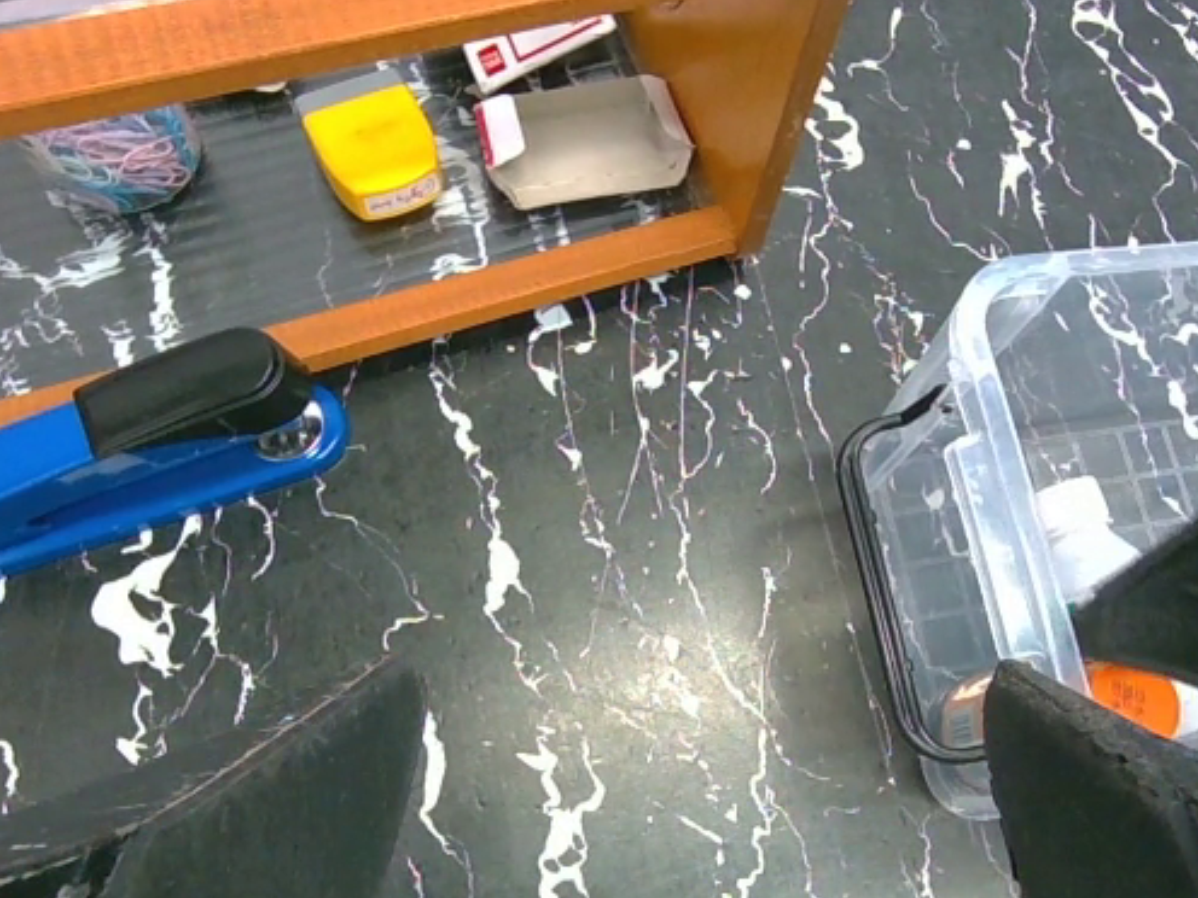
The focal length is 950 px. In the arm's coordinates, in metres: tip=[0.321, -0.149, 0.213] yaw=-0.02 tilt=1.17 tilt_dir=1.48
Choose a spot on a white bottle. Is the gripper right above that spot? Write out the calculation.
White bottle: at (1090, 554)
Going straight down, the gripper lands at: (609, 775)
Error right in the image ≈ 0.175 m
Error up in the image ≈ 0.083 m
Image right, in the arm's axes = (cos(yaw), sin(yaw)) = (cos(-0.02), sin(-0.02)) = (1.000, -0.020)
Image up, in the arm's axes = (-sin(yaw), cos(yaw)) = (0.020, 1.000)
Move = error right × image right + error up × image up = 0.175 × (1.000, -0.020) + 0.083 × (0.020, 1.000) = (0.177, 0.080) m
Target = tip + move = (0.321, -0.149) + (0.177, 0.080) = (0.498, -0.069) m
Distance to move = √(0.177² + 0.080²) = 0.194 m
Lined up (within 0.02 m)? 0.194 ≥ 0.02, so no
